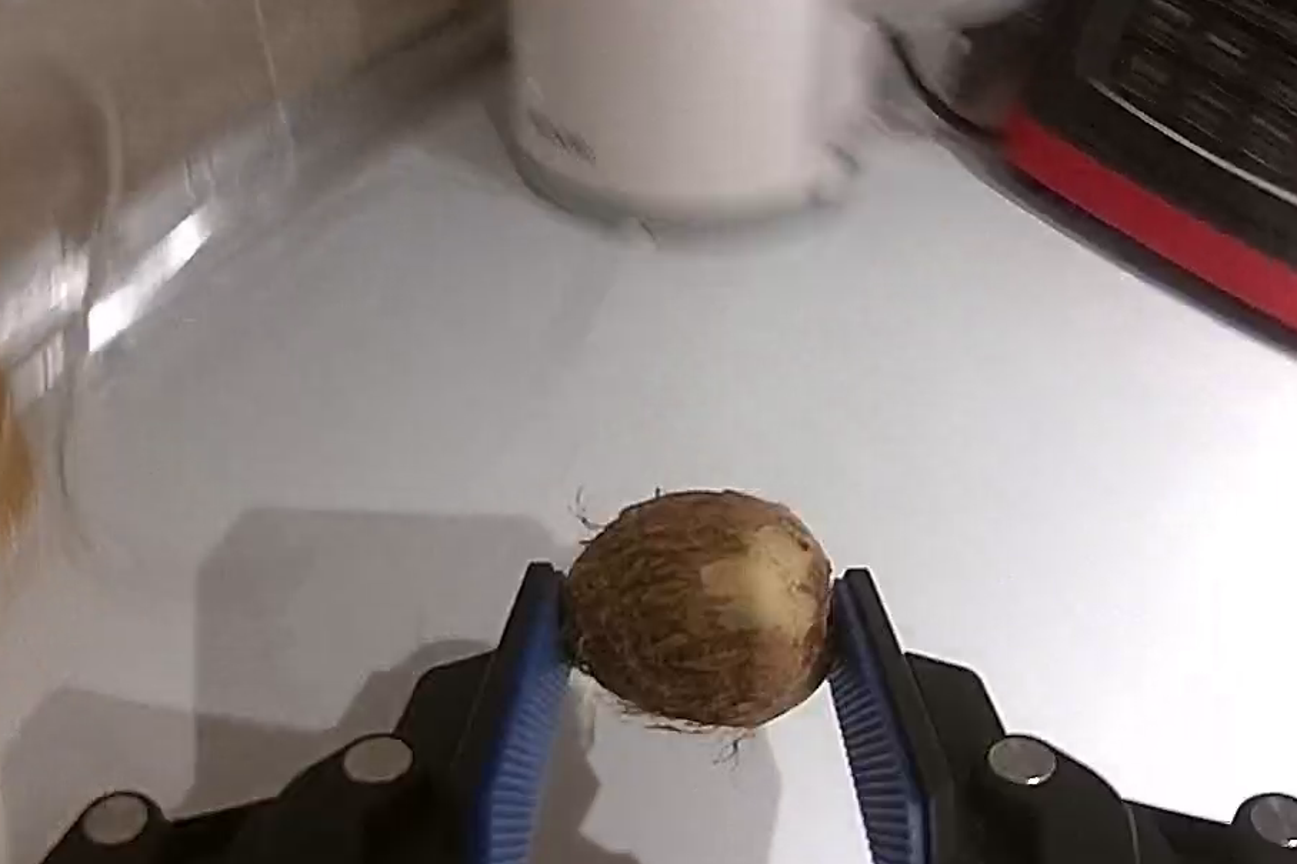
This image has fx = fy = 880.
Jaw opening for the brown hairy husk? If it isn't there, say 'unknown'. 0.032 metres
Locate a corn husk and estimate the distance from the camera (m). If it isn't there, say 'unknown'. unknown
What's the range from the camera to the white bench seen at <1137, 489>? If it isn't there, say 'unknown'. 0.236 metres
